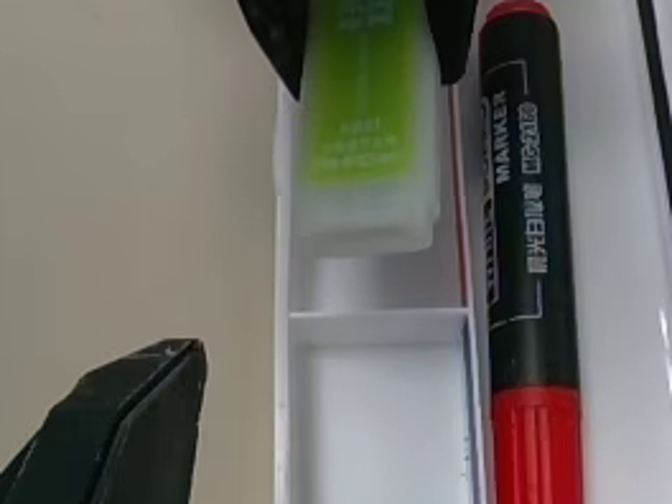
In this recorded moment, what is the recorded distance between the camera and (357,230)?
18.4 centimetres

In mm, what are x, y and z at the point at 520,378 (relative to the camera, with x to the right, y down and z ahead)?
(35, 24, 190)

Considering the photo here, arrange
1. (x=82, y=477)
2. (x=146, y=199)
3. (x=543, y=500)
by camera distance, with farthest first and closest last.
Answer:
(x=146, y=199) → (x=543, y=500) → (x=82, y=477)

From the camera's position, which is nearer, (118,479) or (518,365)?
(118,479)

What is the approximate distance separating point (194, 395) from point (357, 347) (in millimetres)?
89

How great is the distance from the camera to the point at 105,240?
8.65 inches

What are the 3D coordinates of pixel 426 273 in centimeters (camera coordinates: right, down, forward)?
(1.9, 0.5, 20.9)

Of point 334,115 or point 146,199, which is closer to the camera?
point 334,115

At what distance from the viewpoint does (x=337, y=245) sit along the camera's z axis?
18.9cm

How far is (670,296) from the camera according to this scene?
0.668 feet

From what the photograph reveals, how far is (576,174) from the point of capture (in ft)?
0.709

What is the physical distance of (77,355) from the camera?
209mm

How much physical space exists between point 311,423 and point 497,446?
37 millimetres

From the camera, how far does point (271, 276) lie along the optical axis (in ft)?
0.707

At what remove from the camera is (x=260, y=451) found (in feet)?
0.655

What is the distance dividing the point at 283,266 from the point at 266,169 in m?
0.026

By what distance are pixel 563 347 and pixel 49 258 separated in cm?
10.9
